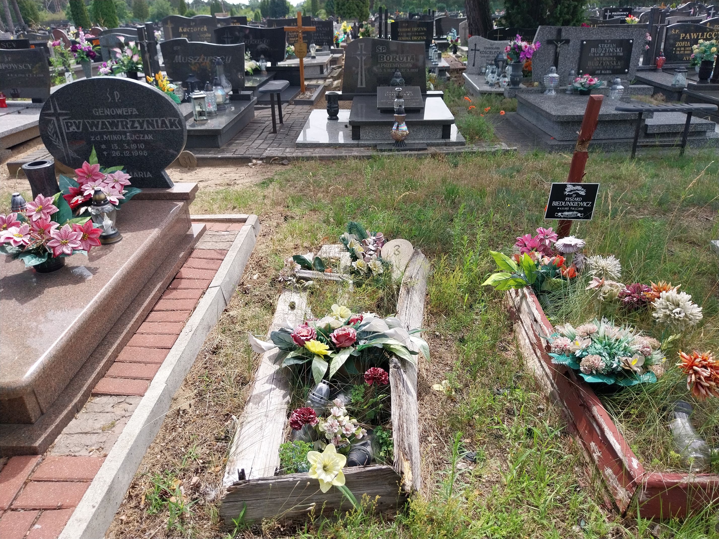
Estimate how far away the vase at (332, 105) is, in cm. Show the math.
Edge pixels: (332, 91), (332, 119)
True span: about 35.6 cm
Apparent span = 119 - 91 = 28 px
Focal length: about 540 px
Depth = focal length * true span / apparent span = 540 * 35.6 / 28 = 686.6 cm
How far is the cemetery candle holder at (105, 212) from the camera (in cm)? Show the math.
Edge pixels: (96, 188), (112, 243)
True span: about 30.1 cm
Apparent span = sqrt((112 - 96)^2 + (243 - 188)^2) = 57 px
Depth = focal length * true span / apparent span = 540 * 30.1 / 57 = 285.2 cm
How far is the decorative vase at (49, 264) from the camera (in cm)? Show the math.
Edge pixels: (33, 268), (65, 258)
True span: about 15.5 cm
Apparent span = sqrt((65 - 33)^2 + (268 - 258)^2) = 34 px
Depth = focal length * true span / apparent span = 540 * 15.5 / 34 = 246.2 cm
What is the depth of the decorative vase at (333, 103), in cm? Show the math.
Edge pixels: (332, 91), (331, 119)
True span: about 35.6 cm
Apparent span = sqrt((332 - 331)^2 + (119 - 91)^2) = 28 px
Depth = focal length * true span / apparent span = 540 * 35.6 / 28 = 686.6 cm
